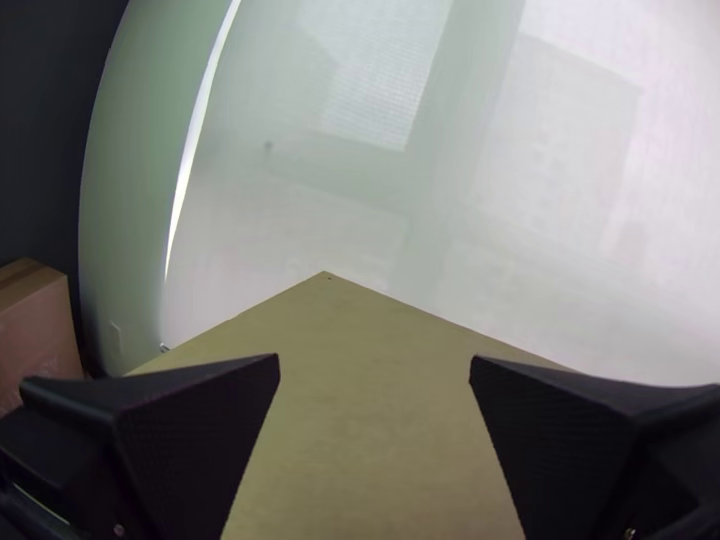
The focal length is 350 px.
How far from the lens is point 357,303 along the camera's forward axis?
53.1 centimetres

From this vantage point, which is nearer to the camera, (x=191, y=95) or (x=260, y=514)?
(x=260, y=514)

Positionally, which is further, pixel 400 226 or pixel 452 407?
pixel 400 226

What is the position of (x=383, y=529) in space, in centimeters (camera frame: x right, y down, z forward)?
(1.3, 17.1, 18.0)

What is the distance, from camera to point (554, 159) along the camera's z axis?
47.7 cm

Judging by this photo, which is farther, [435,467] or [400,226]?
[400,226]

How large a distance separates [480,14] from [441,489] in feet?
2.226

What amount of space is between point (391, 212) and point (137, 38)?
956 millimetres

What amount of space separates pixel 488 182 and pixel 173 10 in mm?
939

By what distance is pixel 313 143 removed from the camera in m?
0.594

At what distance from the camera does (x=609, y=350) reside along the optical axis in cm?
49.8

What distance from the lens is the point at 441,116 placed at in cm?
51.9

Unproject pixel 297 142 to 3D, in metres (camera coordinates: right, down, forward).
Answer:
(-0.117, -0.235, 0.603)

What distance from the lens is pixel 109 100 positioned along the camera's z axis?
2.530ft

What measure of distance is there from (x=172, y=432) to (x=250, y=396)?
3.4 centimetres

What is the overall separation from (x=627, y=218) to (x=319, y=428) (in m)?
0.567

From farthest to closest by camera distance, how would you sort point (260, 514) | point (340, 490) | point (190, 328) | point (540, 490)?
1. point (190, 328)
2. point (340, 490)
3. point (260, 514)
4. point (540, 490)

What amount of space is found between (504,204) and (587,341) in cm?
29.0

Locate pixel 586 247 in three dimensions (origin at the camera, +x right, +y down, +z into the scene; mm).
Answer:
(377, -39, 488)

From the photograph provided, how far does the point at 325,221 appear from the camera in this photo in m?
0.615

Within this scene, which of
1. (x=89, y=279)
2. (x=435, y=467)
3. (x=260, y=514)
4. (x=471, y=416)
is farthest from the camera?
(x=89, y=279)

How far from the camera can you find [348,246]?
0.611 metres

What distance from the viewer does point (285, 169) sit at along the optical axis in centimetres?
62.0
